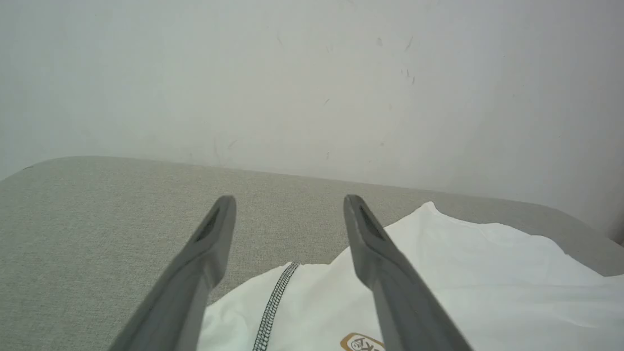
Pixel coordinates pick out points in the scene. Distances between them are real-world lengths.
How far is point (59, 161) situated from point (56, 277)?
0.305 meters

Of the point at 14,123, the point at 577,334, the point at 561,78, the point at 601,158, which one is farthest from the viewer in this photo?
the point at 601,158

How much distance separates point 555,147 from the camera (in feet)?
2.393

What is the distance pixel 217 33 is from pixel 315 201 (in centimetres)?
37.8

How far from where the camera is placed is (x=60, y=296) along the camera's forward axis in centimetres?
21.9

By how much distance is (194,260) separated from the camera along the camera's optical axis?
0.243 feet

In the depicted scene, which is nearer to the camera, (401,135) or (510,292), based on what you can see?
(510,292)

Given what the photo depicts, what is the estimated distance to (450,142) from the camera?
68.8 cm

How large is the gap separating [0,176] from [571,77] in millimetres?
1378

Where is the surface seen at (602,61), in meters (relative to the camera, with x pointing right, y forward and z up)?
(0.681, 0.626, 0.265)

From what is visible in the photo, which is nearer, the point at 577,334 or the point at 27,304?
the point at 27,304

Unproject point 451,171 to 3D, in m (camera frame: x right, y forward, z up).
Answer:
(0.360, 0.730, 0.009)

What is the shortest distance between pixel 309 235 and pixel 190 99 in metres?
0.420

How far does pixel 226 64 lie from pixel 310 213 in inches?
14.37

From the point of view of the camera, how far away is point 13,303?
20.6 cm

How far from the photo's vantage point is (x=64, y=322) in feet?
0.664

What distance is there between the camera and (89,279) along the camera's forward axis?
0.237 m

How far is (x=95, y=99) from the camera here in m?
0.548

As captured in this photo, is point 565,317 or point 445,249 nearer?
point 565,317

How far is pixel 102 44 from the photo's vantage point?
499mm

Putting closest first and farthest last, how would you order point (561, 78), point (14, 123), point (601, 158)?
point (14, 123)
point (561, 78)
point (601, 158)

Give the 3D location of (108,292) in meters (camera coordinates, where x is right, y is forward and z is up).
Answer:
(-0.176, 0.230, -0.102)

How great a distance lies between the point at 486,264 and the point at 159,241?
1.205 feet
